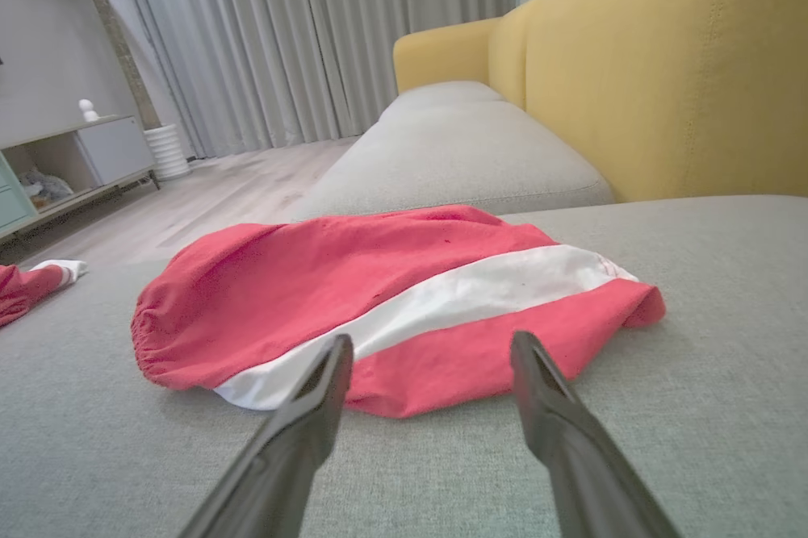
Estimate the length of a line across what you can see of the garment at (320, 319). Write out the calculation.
Real size ≈ 30.0 cm
Opposite edges: (132, 336), (658, 291)
Size in the image = √((658 - 132)² + (336 - 291)²) = 528 px
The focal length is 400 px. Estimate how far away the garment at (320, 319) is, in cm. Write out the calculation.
Distance = focal length · real size / size in the image = 400 · 30.0 / 528 = 22.7 cm
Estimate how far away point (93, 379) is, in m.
0.267
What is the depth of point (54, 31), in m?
2.337
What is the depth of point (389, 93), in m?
3.350
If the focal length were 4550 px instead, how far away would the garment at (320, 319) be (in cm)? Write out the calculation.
Distance = focal length · real size / size in the image = 4550 · 30.0 / 528 = 258.5 cm
